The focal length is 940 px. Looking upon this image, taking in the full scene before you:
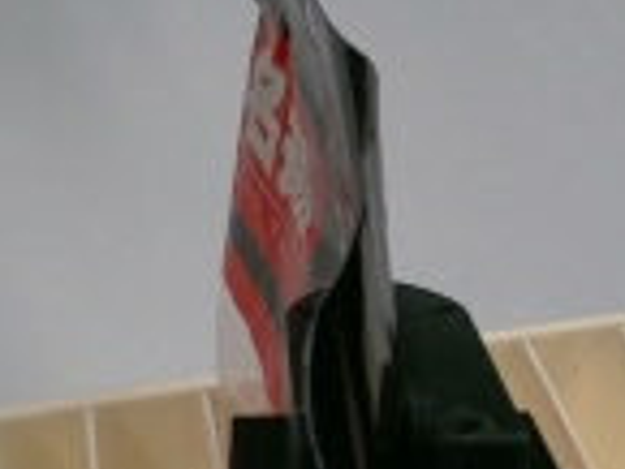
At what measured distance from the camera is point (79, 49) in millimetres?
369

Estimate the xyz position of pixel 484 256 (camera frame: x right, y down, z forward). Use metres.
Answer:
(0.059, 0.008, 0.326)

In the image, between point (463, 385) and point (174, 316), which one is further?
point (174, 316)

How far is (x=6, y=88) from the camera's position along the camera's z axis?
348 mm

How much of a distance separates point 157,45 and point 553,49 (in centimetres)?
16.9

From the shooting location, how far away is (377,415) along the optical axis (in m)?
0.080

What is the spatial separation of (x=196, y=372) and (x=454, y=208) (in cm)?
11.7

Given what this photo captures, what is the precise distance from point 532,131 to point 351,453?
311 mm

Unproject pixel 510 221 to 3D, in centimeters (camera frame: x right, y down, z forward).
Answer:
(7.1, -0.4, 33.8)

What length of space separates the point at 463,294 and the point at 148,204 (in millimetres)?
110

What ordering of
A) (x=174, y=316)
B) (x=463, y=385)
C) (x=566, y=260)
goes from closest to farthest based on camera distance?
(x=463, y=385)
(x=174, y=316)
(x=566, y=260)

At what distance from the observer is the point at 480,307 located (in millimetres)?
310

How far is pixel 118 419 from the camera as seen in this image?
8.33 inches

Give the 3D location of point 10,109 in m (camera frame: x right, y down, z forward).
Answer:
(-0.110, -0.045, 0.341)

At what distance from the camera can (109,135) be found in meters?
0.340

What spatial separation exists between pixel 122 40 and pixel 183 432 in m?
0.204

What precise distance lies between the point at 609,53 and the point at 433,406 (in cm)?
36.7

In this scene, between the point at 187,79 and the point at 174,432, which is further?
the point at 187,79

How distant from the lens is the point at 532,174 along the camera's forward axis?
35.7 cm

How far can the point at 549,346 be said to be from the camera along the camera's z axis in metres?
0.239

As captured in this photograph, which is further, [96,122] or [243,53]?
[243,53]

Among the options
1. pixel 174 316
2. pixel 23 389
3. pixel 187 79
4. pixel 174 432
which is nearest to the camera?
pixel 174 432

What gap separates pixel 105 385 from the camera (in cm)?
27.0
